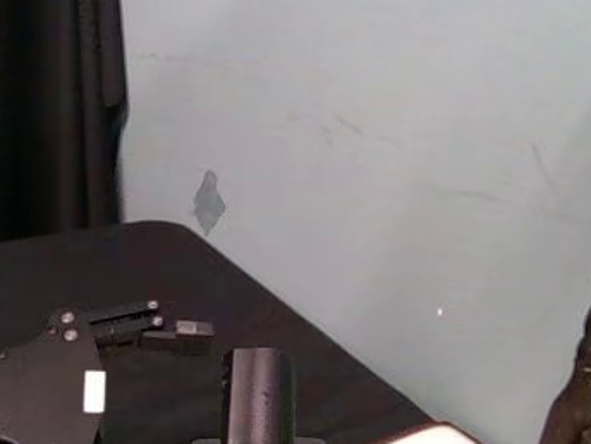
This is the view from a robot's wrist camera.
**camera distance: the point at (150, 288) less than the marker at pixel (260, 427)? Answer in JSON.**
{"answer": false}

**What depth would a depth sensor at the camera report for the point at (554, 14)? [metres] Answer in JSON.**
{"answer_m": 0.388}

**Taking the point at (576, 80) as the reference, how far behind it is the point at (260, 327) in depth? [metres] Answer in JSON.**
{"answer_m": 0.199}

**Give me the range from the camera to the point at (59, 369). [metres] Answer in JSON.**
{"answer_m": 0.274}

